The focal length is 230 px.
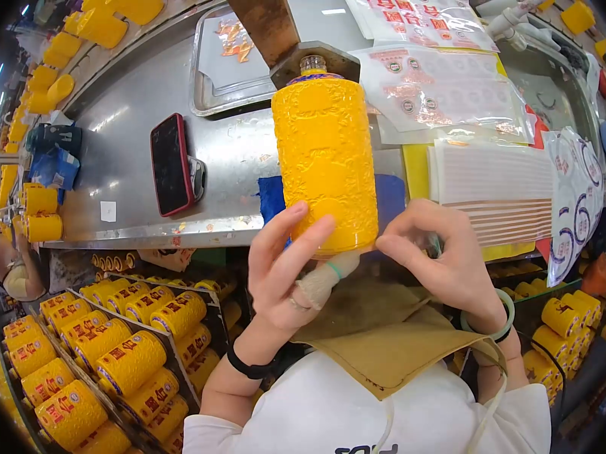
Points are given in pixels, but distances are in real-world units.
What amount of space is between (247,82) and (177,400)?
68.6 centimetres

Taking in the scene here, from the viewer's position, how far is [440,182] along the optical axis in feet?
0.841

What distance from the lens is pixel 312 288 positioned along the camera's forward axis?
0.549 feet

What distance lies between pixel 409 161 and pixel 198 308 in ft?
1.880

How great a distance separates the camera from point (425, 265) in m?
0.176

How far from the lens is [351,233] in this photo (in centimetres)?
19.1

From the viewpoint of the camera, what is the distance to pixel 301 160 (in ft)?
0.582

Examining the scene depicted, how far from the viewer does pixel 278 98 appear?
176 millimetres

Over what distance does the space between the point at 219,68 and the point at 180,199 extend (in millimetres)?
233

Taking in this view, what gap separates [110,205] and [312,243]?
1.655 ft

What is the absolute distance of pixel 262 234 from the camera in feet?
0.613

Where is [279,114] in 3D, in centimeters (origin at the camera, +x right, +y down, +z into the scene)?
(-2.0, -9.5, 18.1)

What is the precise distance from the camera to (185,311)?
0.491 metres

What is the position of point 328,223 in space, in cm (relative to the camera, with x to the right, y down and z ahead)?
(1.9, -0.3, 17.1)

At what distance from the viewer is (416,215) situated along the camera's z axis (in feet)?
0.622

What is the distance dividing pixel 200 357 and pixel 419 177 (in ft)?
2.251

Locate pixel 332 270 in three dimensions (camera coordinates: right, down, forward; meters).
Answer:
(0.023, 0.034, 0.180)

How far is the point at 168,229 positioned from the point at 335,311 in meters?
0.310
